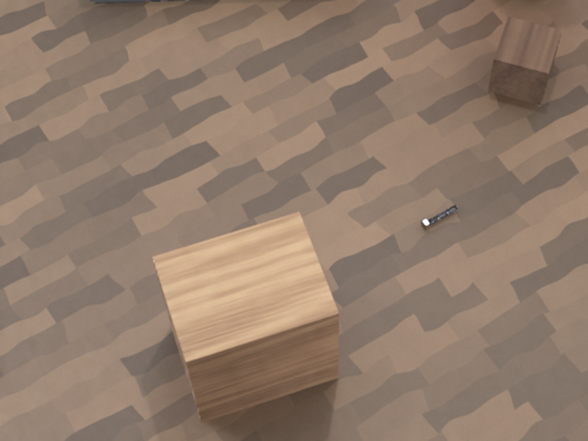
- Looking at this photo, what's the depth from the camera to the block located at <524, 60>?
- Close to 62.4 cm.
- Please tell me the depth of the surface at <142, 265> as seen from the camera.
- Estimated at 60.6 cm.
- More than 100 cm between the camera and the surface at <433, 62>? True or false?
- false
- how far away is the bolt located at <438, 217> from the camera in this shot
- Maybe 61.0 cm.
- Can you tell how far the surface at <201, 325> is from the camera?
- 51.5 cm.
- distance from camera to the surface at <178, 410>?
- It's 57.1 cm away.
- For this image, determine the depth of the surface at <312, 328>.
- 52.0 cm, roughly.
